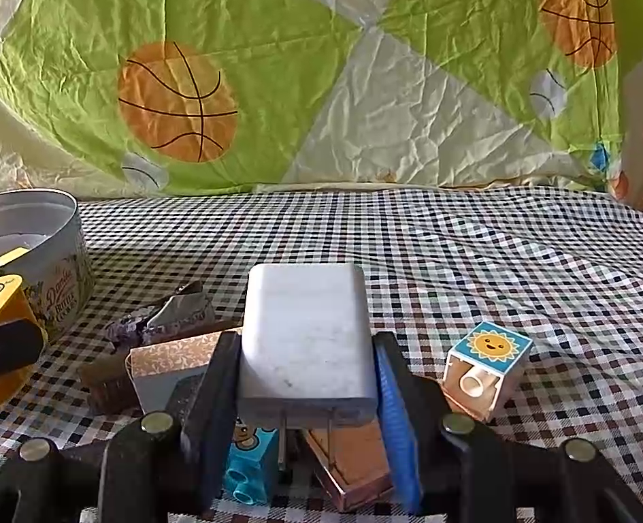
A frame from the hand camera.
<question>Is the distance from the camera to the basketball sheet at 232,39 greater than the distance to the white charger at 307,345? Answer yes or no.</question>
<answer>Yes</answer>
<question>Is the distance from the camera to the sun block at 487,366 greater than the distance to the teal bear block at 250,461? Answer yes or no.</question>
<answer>Yes</answer>
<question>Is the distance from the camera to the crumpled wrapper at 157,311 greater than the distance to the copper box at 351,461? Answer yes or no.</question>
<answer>Yes</answer>
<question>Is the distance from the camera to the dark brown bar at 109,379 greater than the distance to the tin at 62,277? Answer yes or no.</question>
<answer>No</answer>
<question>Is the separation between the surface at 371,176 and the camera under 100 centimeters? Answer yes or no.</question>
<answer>Yes</answer>
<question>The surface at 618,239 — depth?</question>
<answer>38.3 centimeters</answer>
